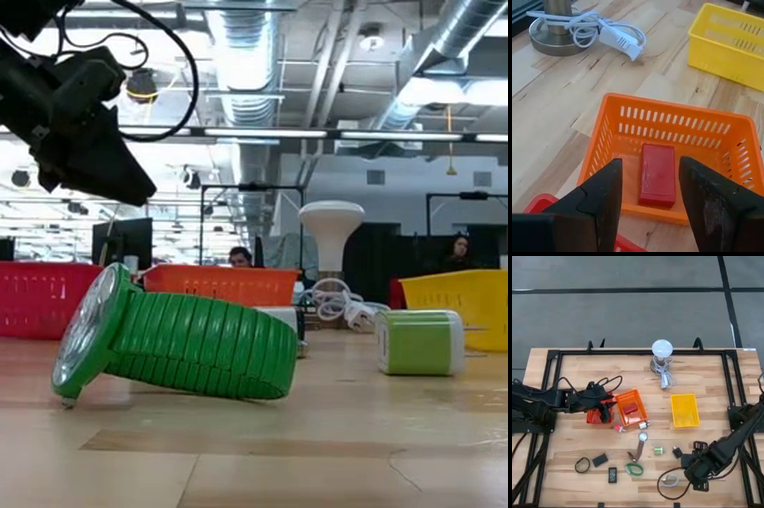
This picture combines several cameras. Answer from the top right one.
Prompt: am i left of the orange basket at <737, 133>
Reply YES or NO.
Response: YES

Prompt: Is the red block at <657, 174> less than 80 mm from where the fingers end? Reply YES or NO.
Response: NO

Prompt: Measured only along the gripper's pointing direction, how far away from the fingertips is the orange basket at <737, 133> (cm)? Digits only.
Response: 12.7

